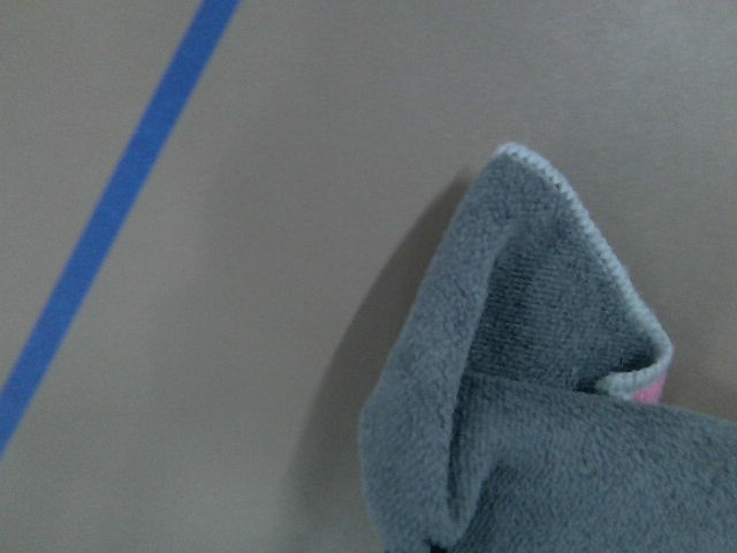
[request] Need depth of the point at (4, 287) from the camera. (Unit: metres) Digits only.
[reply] 0.171
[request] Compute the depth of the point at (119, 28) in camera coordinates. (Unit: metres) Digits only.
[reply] 0.160
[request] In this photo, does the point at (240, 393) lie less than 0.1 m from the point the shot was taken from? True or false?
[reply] false
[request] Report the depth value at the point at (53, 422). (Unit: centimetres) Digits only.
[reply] 17.7
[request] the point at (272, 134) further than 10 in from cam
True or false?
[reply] false
